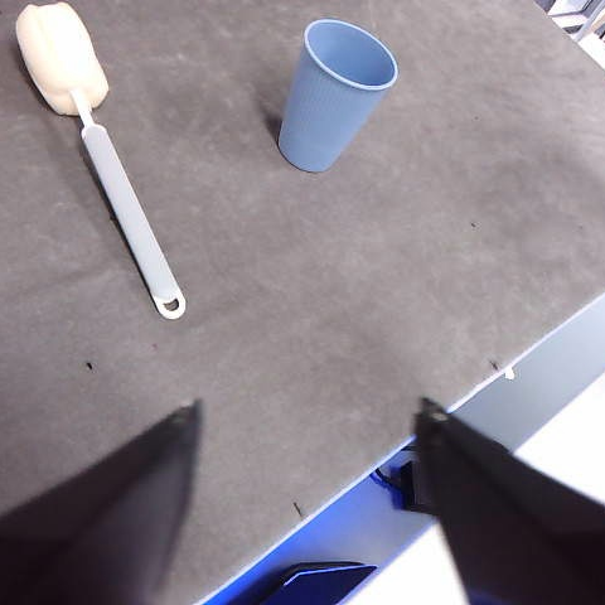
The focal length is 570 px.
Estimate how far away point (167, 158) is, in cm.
48.1
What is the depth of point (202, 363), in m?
0.389
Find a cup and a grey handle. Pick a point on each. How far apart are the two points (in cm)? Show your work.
Cup: pixel (338, 106), depth ~ 46.3 cm
Grey handle: pixel (169, 301), depth ~ 39.9 cm
Difference in the image plane ~ 19.9 cm
Depth difference = 46.3 - 39.9 = 6.4 cm
Total distance = sqrt(difference in the image plane**2 + depth difference**2) = sqrt(19.9**2 + 6.4**2) = 20.9 cm
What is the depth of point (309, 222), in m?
0.500
